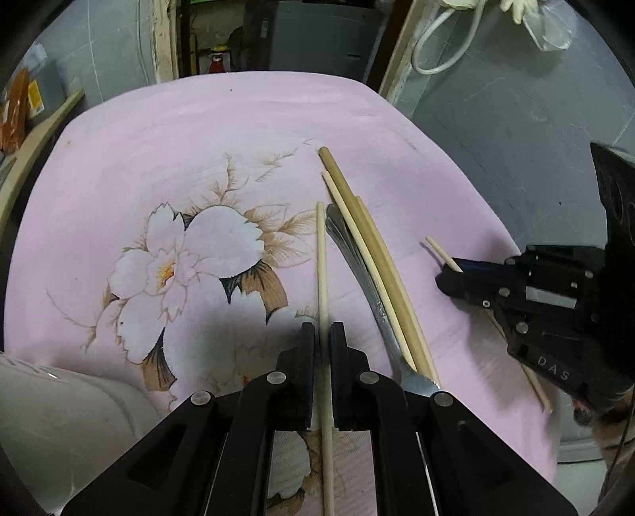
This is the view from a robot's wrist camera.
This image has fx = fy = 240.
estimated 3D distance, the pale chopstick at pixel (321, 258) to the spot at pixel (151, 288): 100 mm
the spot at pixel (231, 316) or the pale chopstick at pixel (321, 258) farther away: the pale chopstick at pixel (321, 258)
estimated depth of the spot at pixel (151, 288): 111 mm
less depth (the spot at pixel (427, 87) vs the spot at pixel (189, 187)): the spot at pixel (189, 187)
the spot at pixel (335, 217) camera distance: 158 mm
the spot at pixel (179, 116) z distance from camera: 173 mm
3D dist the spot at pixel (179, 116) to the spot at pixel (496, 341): 332 mm
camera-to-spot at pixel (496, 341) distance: 135 mm
